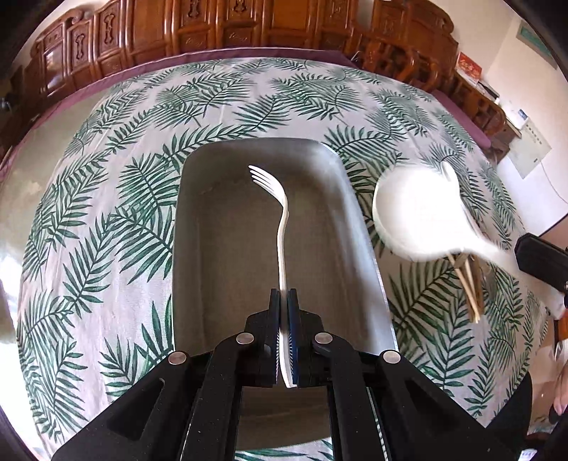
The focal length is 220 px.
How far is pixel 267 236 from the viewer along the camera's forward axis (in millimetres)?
182

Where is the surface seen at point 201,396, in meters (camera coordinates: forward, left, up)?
(0.049, 0.024, -0.046)

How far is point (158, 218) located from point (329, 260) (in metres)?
0.16

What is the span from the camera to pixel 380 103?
34.2 cm

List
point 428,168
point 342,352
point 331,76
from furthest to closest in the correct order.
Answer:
point 331,76
point 428,168
point 342,352

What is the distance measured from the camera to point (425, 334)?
0.16m

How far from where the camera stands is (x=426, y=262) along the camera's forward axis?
195mm

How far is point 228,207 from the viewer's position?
18.9 centimetres

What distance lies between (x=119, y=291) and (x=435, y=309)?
0.30 m

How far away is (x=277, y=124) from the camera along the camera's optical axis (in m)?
0.26

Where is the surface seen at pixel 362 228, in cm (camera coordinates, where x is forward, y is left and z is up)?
(13.8, -5.3, 0.9)

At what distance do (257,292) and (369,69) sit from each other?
3.372 feet

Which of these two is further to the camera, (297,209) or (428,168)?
(428,168)

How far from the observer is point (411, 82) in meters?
0.52

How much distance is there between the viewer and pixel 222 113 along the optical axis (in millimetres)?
260

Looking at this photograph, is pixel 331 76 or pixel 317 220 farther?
pixel 331 76

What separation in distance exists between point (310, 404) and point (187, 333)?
0.10 m
